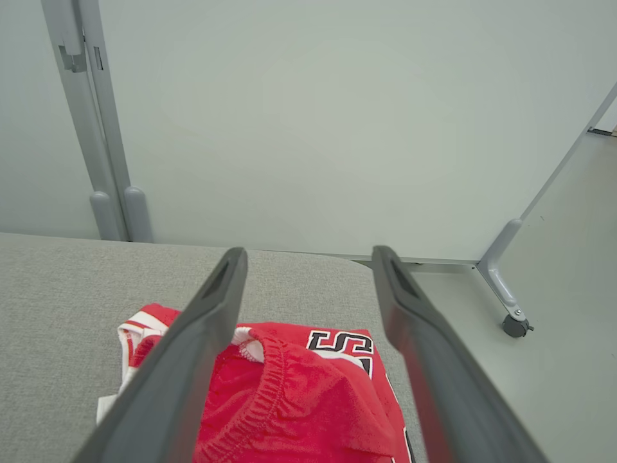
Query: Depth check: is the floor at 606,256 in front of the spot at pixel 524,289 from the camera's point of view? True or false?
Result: false
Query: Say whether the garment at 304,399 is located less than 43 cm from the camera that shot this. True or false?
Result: true
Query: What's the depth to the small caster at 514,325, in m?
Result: 0.852
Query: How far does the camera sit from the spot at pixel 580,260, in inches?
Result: 45.7
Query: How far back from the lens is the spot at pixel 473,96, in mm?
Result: 596
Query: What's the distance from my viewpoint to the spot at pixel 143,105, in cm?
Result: 52.1
